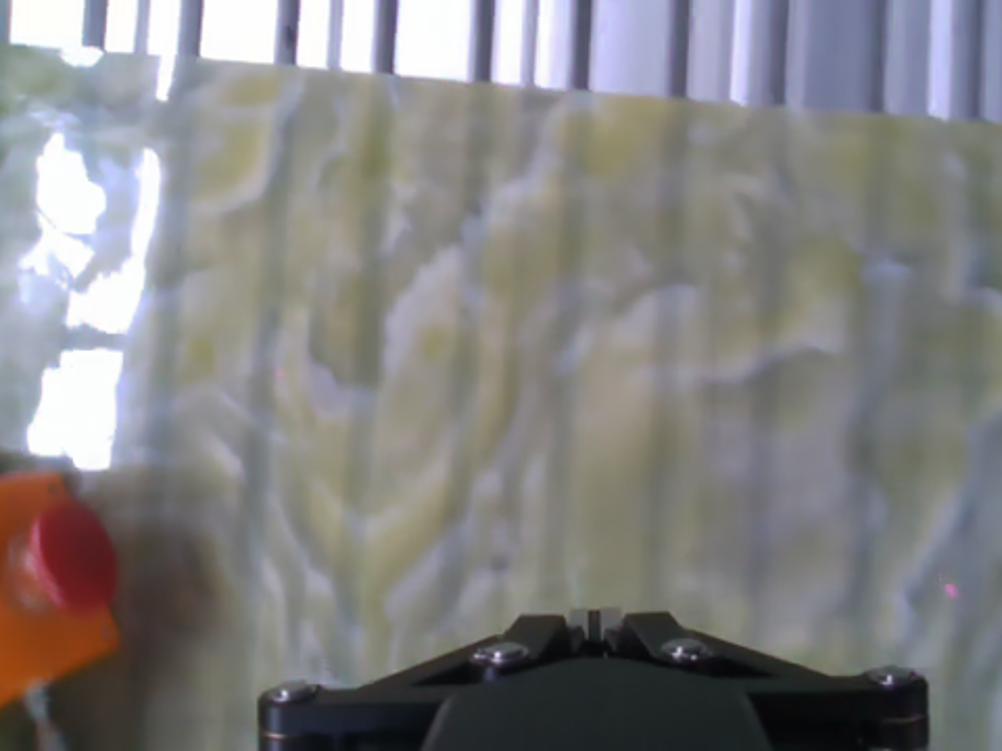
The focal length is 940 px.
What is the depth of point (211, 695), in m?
0.360
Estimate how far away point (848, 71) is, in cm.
36.8
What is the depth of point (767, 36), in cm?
37.0
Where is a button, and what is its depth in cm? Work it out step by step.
Location: (65, 560)
Opposite edges: (44, 511), (106, 610)
Size in the image = √((106 − 44)² + (610 − 511)²) = 117 px
Physical size ≈ 4.0 cm
Depth = focal length × physical size ÷ size in the image = 940 × 4.0 ÷ 117 = 32.1 cm
